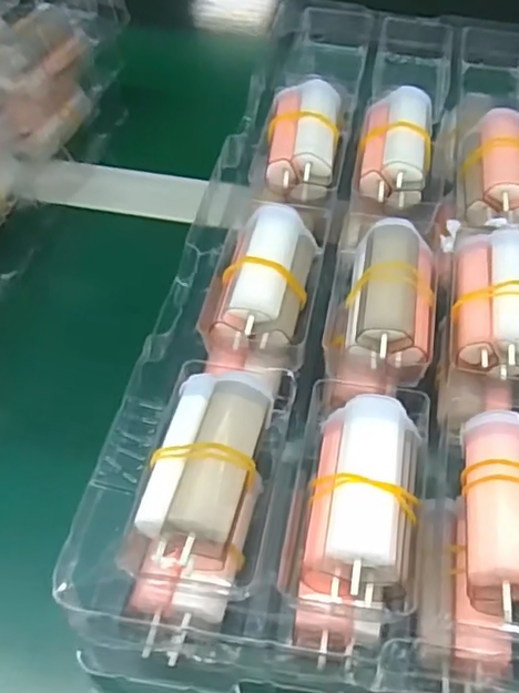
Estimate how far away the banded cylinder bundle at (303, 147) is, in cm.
33.5
